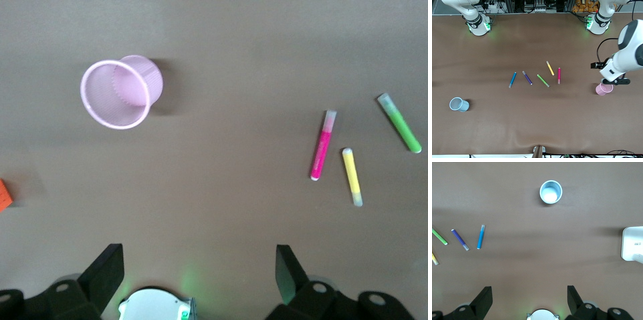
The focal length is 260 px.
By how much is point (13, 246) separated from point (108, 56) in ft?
1.690

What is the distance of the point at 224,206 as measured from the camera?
52.7 centimetres

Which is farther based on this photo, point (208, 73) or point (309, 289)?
point (208, 73)

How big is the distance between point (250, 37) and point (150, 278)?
0.578 meters

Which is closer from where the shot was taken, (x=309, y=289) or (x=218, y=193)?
(x=309, y=289)

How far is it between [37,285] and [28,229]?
0.192m

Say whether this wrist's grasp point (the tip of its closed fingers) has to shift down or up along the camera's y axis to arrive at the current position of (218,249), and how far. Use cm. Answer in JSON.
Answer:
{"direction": "down", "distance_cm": 13.3}

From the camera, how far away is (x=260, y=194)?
512 millimetres

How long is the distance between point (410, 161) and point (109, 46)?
55.3 cm

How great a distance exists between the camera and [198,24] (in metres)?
0.377

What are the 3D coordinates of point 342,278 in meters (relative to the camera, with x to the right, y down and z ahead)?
(0.305, 0.280, 0.617)

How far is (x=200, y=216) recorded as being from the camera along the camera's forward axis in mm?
542

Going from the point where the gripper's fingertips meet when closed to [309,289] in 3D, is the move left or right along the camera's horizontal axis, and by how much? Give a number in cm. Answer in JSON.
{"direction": "right", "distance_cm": 4.9}

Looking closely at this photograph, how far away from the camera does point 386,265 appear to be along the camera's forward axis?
1.941 feet

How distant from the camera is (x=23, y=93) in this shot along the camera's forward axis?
433 mm

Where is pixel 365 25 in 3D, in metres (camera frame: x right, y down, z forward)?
(0.215, -0.199, 0.370)

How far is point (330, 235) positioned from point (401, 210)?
0.146m

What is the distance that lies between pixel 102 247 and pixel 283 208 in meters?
0.416

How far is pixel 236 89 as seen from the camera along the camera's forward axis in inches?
16.49

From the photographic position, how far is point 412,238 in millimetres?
552

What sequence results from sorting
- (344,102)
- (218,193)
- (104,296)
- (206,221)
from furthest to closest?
(206,221), (218,193), (344,102), (104,296)

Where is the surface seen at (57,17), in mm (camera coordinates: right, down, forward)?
(-233, -215, 378)

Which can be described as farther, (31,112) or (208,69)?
(31,112)

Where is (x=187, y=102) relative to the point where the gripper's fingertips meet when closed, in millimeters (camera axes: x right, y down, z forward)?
(-38, -163, 266)

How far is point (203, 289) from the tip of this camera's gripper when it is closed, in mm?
553

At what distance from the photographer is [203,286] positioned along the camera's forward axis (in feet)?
2.122

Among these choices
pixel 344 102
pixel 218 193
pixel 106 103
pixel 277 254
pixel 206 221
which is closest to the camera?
pixel 277 254
